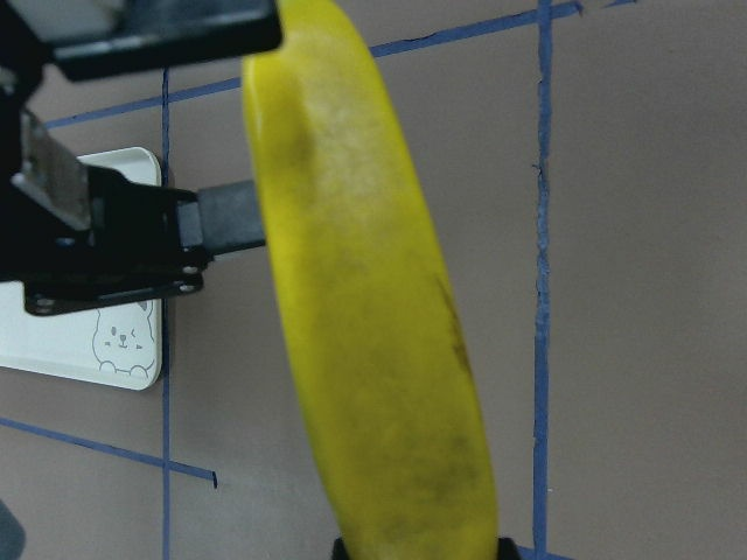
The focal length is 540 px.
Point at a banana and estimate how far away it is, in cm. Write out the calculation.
Location: (377, 355)
Edges: (279, 305), (443, 266)
Apparent size = √((443 - 279)² + (305 - 266)²) = 169 px
True size ≈ 4.2 cm
Distance from the camera = focal length · true size / apparent size = 540 · 4.2 / 169 = 13.4 cm
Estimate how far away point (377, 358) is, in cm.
12.6
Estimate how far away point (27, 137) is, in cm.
15.2
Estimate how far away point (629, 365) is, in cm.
36.7
